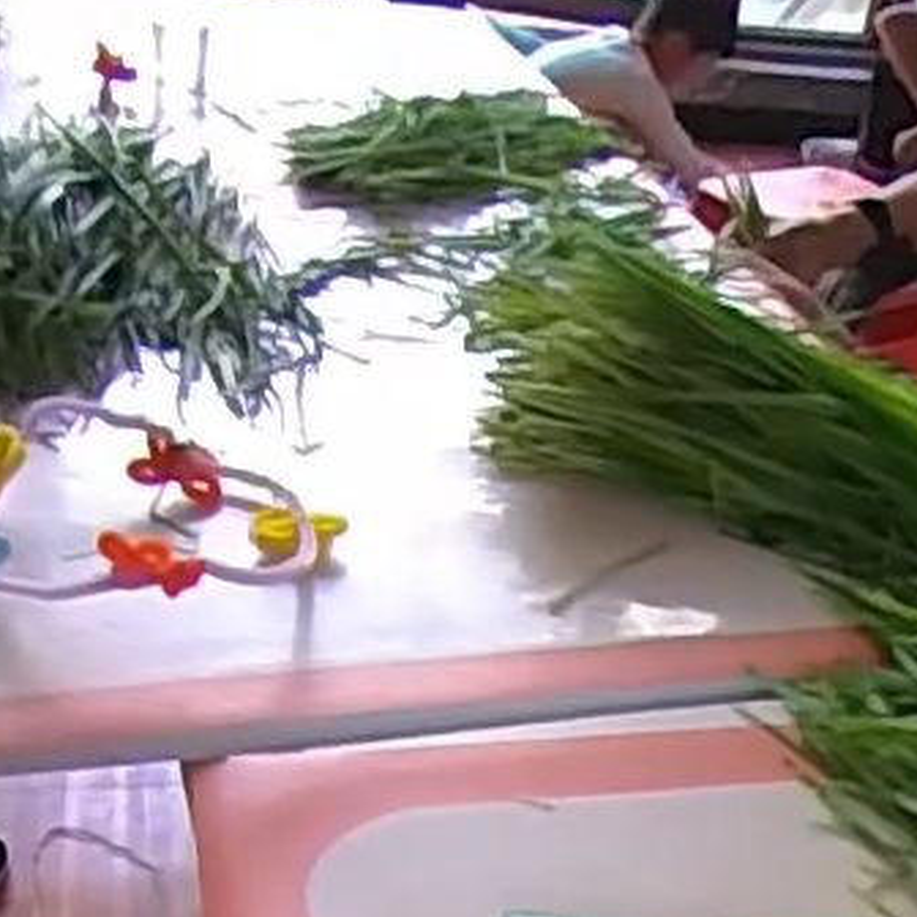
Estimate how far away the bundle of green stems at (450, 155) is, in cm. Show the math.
Edge pixels: (284, 161), (614, 137)
Physical size ≈ 25.7 cm
Apparent size = √((614 - 284)² + (161 - 137)²) = 331 px
Focal length ≈ 1570 px
Depth = focal length × physical size / apparent size = 1570 × 25.7 / 331 = 121.9 cm
